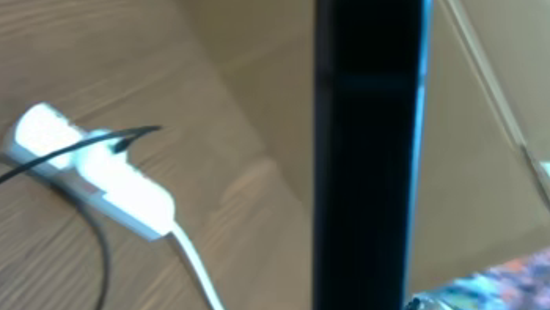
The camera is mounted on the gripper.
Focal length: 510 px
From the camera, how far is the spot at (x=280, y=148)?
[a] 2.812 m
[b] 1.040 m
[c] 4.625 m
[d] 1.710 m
b
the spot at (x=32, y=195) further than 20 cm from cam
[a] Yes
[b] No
a
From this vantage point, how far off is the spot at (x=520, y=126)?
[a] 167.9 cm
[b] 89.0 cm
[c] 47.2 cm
b
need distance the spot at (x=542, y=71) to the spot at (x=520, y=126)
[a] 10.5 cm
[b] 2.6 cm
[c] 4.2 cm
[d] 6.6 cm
a
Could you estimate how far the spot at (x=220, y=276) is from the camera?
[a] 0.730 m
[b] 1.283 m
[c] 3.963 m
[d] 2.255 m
a
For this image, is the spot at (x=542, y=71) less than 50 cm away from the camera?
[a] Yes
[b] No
b
